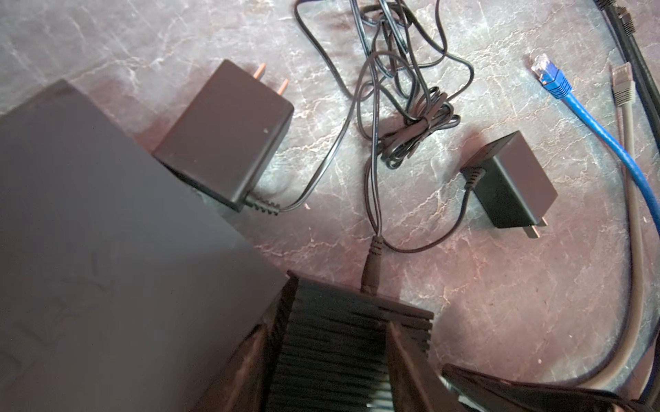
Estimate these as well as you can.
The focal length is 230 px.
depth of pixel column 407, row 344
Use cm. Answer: 8 cm
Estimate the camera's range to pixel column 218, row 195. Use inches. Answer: 4 in
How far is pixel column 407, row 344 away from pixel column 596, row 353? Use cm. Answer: 21 cm
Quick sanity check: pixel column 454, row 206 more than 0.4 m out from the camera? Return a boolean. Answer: False
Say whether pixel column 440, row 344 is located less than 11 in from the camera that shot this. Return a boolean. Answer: True
